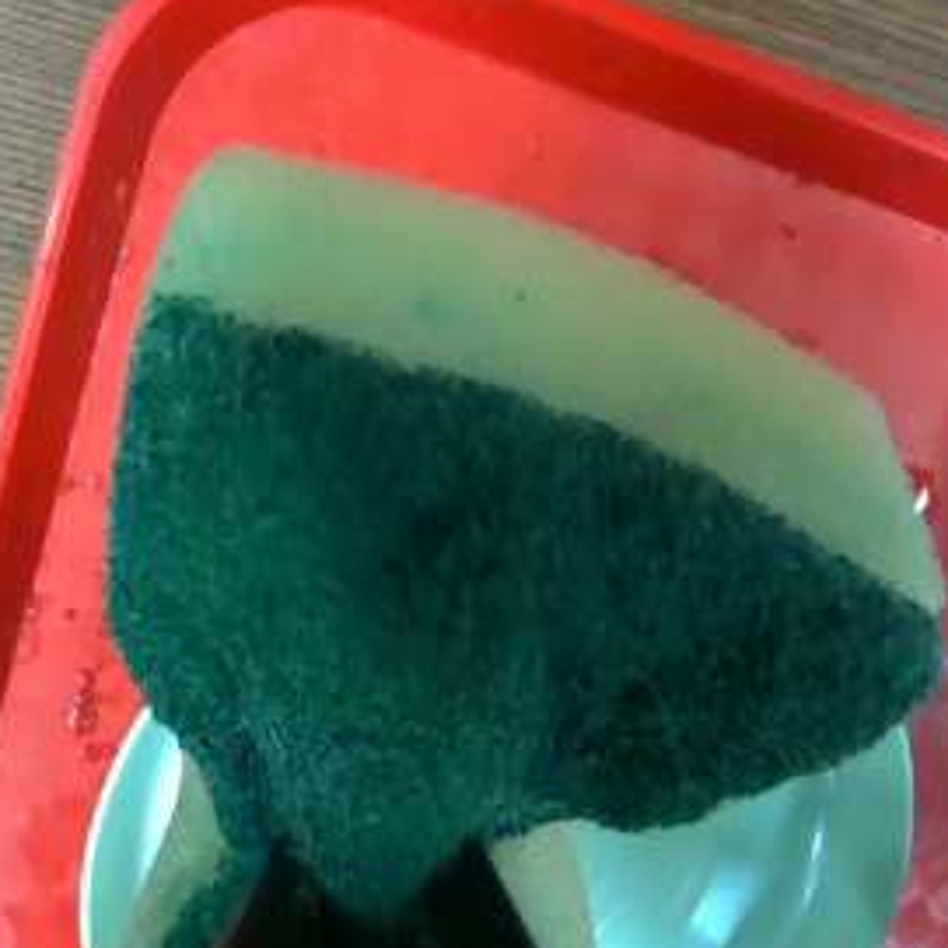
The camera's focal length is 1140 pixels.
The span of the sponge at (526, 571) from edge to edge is 6.3 cm.
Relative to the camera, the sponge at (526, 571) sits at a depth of 8.0 cm.
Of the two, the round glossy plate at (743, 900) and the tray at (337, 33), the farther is the round glossy plate.
